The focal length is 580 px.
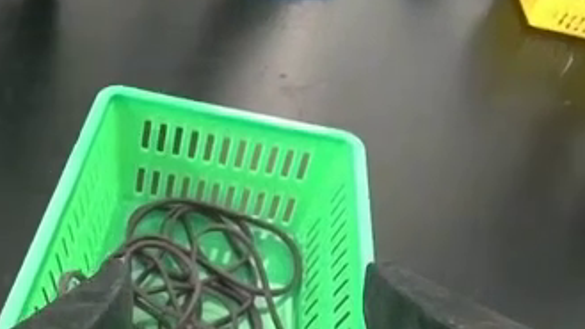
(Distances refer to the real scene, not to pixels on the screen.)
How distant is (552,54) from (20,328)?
485 mm

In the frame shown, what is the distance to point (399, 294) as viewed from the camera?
93 millimetres

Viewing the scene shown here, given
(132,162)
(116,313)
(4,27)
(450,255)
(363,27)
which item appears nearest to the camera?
(116,313)

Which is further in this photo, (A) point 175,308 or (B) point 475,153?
(B) point 475,153

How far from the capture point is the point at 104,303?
0.081 meters

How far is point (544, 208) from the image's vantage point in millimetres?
341

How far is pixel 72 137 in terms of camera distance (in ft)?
0.948

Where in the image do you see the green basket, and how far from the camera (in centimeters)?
(230, 143), 24.9 centimeters

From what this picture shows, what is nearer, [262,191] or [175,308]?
[175,308]

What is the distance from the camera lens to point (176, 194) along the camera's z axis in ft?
0.863

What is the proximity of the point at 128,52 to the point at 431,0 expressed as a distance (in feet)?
0.874

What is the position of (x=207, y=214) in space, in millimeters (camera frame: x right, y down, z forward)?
(-40, 23, 263)

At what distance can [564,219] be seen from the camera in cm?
33.9

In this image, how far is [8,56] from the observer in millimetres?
323

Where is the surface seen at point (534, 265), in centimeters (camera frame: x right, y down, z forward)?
(11.7, 5.1, 30.5)

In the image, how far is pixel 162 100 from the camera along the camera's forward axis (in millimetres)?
238

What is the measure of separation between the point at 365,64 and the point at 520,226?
148 mm

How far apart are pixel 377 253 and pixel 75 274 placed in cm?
14.6
